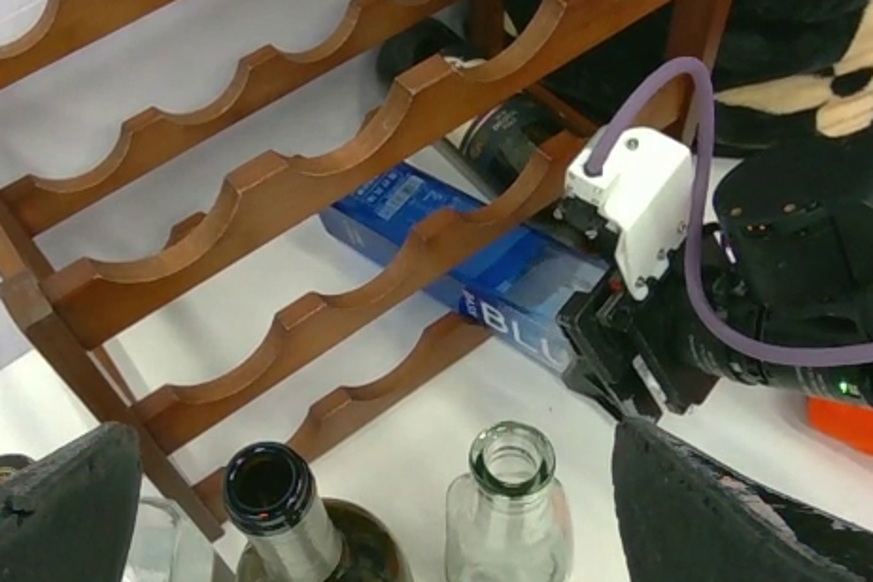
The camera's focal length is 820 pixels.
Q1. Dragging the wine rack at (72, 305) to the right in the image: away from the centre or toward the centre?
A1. toward the centre

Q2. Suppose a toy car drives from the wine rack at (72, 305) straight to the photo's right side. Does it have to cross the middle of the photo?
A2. yes

